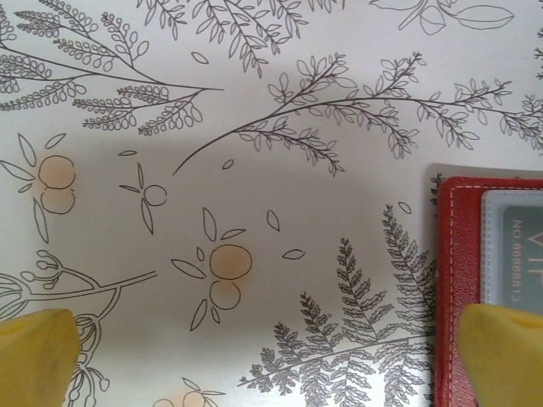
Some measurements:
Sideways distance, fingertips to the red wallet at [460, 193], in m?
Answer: 0.060 metres right, more or less.
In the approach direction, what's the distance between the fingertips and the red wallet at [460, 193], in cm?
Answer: It's 3.9 centimetres.
